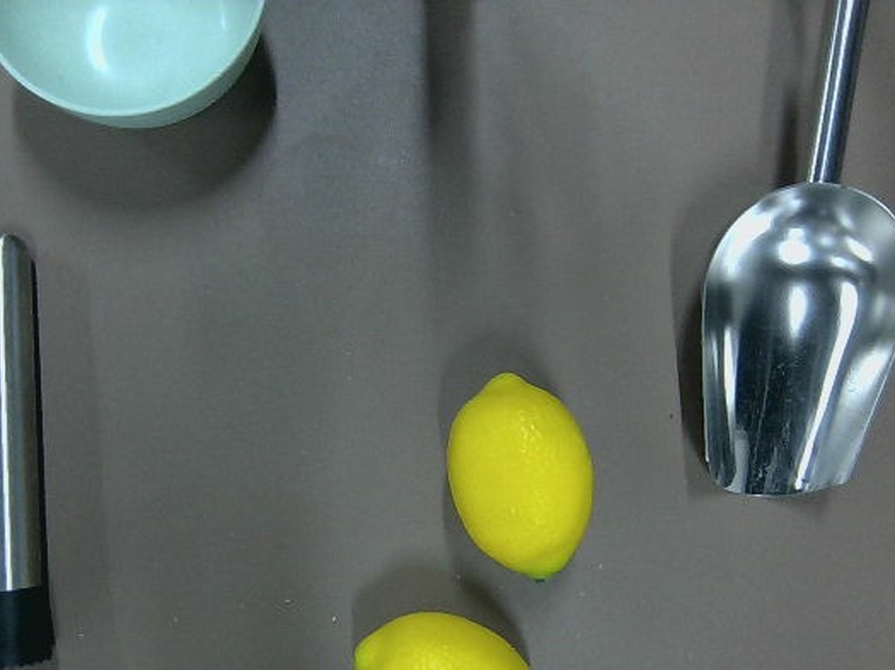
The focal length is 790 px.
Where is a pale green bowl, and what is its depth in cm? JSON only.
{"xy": [128, 63], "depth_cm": 40.3}
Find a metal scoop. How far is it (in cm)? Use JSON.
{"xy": [810, 280], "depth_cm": 37.3}
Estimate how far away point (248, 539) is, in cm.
39.0
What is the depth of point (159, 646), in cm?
38.5
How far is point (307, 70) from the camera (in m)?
0.410
